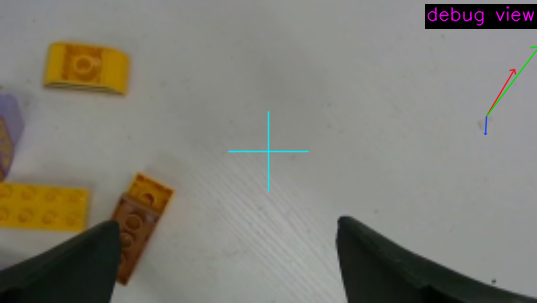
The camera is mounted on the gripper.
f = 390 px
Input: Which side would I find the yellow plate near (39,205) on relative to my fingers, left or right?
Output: left
